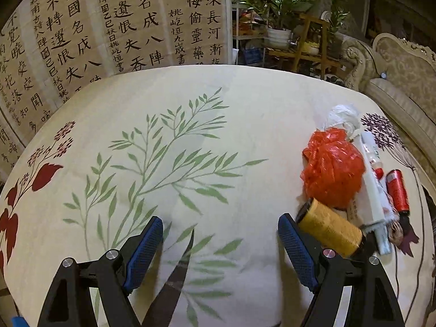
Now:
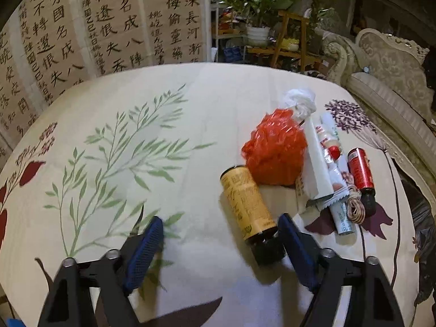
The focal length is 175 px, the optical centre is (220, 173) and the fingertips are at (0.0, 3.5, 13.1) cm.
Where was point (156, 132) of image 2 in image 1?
[198, 141]
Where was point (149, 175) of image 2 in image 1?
[198, 194]
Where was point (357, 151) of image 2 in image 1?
[395, 172]
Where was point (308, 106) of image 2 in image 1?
[353, 124]
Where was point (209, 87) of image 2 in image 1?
[248, 94]
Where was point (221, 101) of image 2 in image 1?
[265, 110]
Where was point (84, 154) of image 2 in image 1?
[111, 162]
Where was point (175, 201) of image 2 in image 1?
[231, 226]
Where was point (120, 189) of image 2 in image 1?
[162, 209]
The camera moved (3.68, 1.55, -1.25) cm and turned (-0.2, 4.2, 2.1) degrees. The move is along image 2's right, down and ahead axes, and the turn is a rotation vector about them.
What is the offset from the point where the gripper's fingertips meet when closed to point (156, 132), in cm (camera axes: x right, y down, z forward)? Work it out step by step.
Same point in image 1: (198, 141)
Lens distortion: too large to triangulate
Estimated depth: about 18.7 cm
Right of the camera: about -7.3 cm
Down from the camera: about -4.7 cm
Offset = (right, down, depth) - fingertips = (-7.3, -4.7, 18.7) - (0.0, 3.5, 13.1) = (-7.3, -8.2, 5.6) cm
If I closed now, would that point be between the fingertips? no
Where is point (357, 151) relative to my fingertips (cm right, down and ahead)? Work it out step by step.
Same point in image 1: (395, 172)
Lens distortion: too large to triangulate
Estimated depth: about 14.2 cm
Right of the camera: about 14.5 cm
Down from the camera: about -2.3 cm
Offset = (right, down, depth) - fingertips = (14.5, -2.3, 14.2) - (0.0, 3.5, 13.1) = (14.5, -5.8, 1.1) cm
If I closed now, would that point be between the fingertips? no
